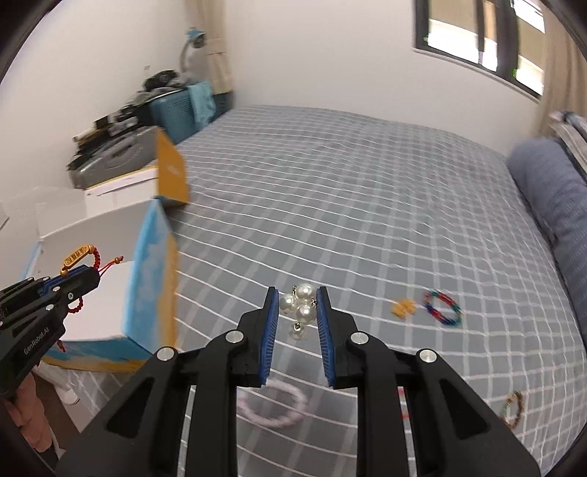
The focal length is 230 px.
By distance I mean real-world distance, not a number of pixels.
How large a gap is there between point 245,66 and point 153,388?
1383 mm

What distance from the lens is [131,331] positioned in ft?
0.525

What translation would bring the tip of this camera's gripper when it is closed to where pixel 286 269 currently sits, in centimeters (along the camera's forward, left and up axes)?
(22.7, 2.2, -1.1)

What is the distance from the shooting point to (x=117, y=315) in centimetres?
26.9

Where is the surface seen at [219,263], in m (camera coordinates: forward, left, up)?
(0.360, 0.135, -0.040)

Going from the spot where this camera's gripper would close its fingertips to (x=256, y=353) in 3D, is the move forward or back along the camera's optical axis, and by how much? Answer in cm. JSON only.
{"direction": "back", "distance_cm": 6.0}

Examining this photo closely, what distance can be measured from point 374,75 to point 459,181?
0.623 metres

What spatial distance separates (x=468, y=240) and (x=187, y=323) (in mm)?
573

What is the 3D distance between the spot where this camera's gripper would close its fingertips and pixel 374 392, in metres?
0.083

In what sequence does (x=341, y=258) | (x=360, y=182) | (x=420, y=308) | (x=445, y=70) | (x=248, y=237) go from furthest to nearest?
(x=445, y=70), (x=360, y=182), (x=248, y=237), (x=341, y=258), (x=420, y=308)

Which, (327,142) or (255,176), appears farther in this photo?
(327,142)

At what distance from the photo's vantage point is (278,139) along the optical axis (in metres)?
0.822

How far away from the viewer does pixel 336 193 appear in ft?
1.766

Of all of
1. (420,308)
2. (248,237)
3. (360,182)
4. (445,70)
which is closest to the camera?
(420,308)

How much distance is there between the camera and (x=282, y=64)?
902 millimetres

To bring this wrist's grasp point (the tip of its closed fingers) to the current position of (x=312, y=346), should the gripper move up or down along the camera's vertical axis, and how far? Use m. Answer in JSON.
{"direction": "down", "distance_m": 0.096}

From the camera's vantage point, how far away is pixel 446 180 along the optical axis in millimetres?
613

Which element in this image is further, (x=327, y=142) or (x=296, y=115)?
(x=296, y=115)

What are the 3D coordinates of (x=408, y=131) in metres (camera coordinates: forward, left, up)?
(0.811, -0.468, 0.462)

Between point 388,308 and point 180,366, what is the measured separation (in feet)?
0.970

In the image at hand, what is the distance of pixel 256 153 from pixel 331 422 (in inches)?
29.96

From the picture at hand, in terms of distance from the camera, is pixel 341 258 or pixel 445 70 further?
pixel 445 70

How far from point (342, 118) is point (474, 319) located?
941 millimetres

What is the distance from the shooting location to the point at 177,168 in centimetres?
42.8

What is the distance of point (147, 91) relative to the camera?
2.468 feet

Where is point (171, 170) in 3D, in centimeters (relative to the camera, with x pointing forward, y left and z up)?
(38.0, 25.4, 13.5)

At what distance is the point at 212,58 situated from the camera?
84.0 centimetres
